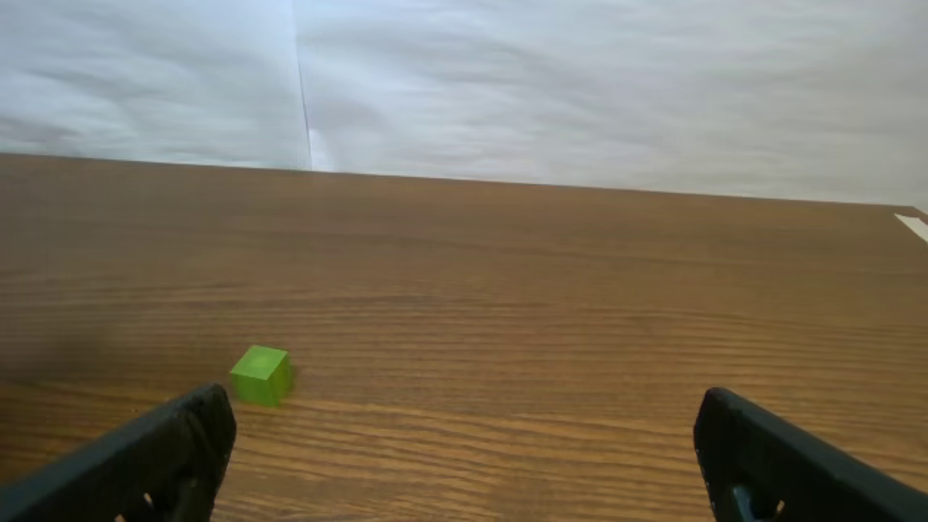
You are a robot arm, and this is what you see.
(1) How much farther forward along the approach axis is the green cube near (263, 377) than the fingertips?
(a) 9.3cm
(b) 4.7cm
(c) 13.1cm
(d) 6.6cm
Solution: c
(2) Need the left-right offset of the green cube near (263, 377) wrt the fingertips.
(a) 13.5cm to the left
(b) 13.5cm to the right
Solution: a
